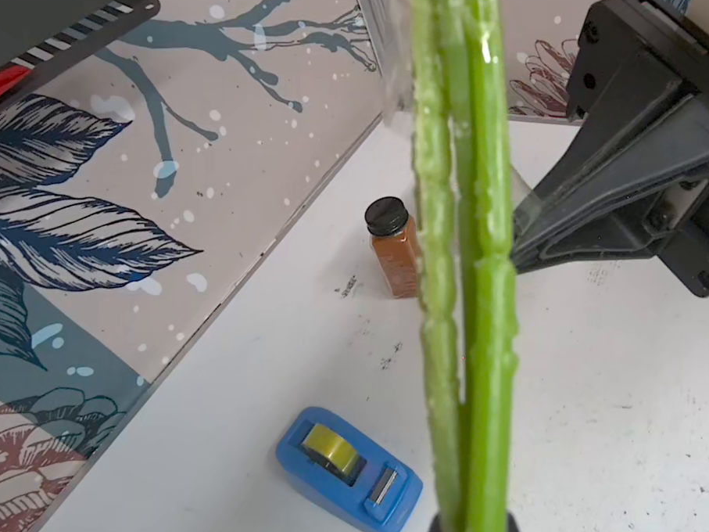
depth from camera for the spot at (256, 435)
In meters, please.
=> 0.555 m
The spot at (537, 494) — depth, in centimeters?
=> 41.0 cm
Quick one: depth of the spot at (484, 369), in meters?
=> 0.065 m
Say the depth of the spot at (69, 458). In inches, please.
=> 25.0 in
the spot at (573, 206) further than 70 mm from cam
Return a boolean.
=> true
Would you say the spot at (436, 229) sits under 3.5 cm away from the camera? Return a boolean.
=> false
